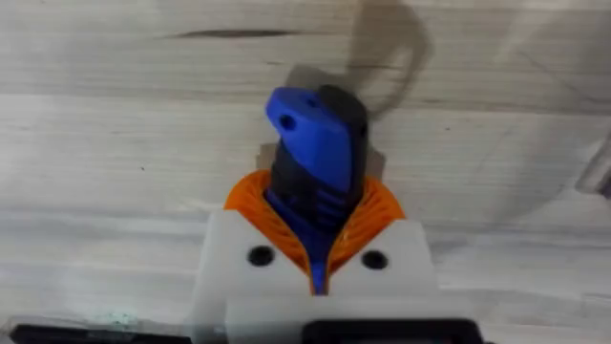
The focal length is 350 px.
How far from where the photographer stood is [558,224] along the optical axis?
20.6 cm

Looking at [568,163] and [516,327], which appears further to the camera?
[516,327]

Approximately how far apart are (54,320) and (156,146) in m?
0.238

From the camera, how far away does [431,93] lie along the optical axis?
0.549 feet

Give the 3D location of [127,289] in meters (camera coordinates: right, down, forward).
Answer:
(-0.146, 0.098, 0.279)

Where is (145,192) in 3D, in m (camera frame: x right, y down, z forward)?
(-0.103, 0.016, 0.219)

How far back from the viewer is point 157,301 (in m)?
0.285

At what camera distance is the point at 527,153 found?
0.594 ft

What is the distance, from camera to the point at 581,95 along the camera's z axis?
162 mm

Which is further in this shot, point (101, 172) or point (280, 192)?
point (101, 172)

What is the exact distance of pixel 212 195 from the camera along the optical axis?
0.215 meters

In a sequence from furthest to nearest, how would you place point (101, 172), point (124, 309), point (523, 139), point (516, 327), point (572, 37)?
point (124, 309)
point (516, 327)
point (101, 172)
point (523, 139)
point (572, 37)

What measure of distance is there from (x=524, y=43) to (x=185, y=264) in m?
0.245

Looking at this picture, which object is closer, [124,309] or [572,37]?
[572,37]

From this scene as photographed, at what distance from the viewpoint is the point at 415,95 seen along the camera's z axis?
0.552 ft

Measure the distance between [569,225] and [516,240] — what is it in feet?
0.097

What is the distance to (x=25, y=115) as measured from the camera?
193 millimetres

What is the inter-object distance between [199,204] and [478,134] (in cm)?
16.7

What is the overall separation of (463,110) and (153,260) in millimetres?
229

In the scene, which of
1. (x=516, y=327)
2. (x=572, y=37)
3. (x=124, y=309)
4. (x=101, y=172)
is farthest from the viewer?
(x=124, y=309)

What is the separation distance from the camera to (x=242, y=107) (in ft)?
0.590

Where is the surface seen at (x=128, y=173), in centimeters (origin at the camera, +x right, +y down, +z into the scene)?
(-10.9, 0.4, 21.1)

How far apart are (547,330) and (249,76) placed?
28.4cm
